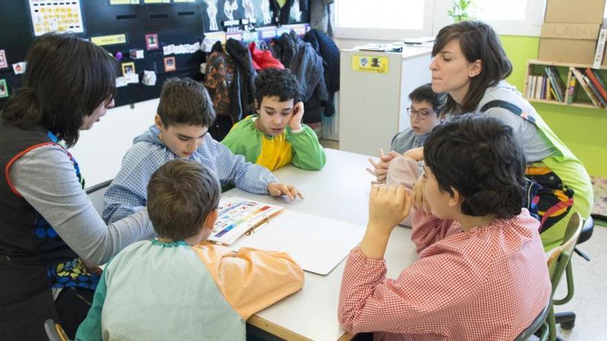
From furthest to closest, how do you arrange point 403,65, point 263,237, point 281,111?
point 403,65 → point 281,111 → point 263,237

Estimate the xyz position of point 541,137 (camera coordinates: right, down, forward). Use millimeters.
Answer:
(810, -113, 1679)

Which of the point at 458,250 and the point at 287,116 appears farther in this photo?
the point at 287,116

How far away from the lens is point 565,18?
318cm

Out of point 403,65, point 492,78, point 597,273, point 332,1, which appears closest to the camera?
point 492,78

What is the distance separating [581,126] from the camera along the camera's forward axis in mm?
3578

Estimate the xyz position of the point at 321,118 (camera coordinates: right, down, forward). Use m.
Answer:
(0.16, -0.48, 4.52)

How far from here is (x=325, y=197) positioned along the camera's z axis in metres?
1.83

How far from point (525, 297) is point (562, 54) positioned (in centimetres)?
281

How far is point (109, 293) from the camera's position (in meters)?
1.08

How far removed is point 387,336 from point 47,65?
108 cm

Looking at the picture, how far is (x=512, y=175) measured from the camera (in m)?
1.00

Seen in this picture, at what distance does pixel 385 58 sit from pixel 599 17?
1.33m

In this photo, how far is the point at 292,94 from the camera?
219 cm

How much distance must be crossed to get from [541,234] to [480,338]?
84 centimetres

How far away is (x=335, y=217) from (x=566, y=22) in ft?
8.10

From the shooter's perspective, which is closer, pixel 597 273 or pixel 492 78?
pixel 492 78

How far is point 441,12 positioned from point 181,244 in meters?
3.53

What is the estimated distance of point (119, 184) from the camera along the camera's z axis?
158 cm

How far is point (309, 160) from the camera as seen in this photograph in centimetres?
213

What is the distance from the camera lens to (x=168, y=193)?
1.16 meters

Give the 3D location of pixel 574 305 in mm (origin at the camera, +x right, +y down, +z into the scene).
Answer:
(1302, 648, 2367)

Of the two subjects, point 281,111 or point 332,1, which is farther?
point 332,1
